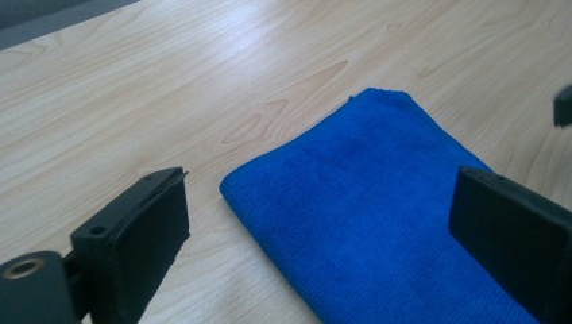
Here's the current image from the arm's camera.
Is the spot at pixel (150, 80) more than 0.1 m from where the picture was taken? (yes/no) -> Yes
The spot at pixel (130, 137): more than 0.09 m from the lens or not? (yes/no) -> Yes
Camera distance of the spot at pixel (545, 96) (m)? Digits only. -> 0.248
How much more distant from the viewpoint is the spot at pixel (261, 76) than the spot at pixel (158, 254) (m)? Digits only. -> 0.165
